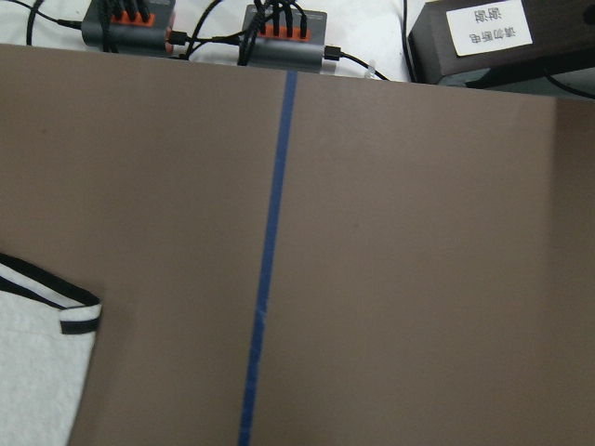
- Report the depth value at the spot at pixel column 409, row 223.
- roughly 15.2 inches
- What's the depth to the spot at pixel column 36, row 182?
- roughly 15.2 inches
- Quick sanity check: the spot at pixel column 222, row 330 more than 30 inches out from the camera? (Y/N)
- N
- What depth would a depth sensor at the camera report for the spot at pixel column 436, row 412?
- roughly 14.6 inches
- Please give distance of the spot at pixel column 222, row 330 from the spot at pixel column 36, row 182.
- roughly 8.4 inches
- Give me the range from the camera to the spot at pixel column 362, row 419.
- roughly 14.5 inches
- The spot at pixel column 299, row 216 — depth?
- roughly 15.2 inches
